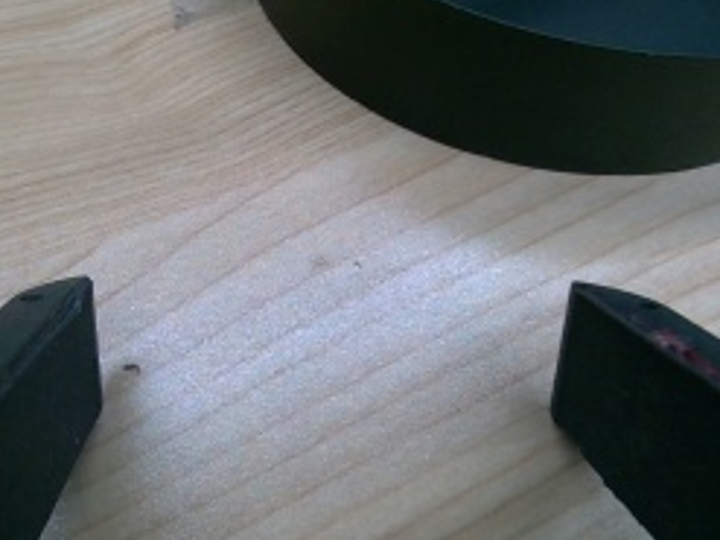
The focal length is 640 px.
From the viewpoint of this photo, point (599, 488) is 4.3 inches away.
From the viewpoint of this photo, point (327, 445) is 4.2 inches away.
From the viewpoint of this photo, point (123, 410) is 4.1 inches away.
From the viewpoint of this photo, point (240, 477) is 4.0 inches away.
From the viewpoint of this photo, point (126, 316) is 4.4 inches away.
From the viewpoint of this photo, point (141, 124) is 5.3 inches away.
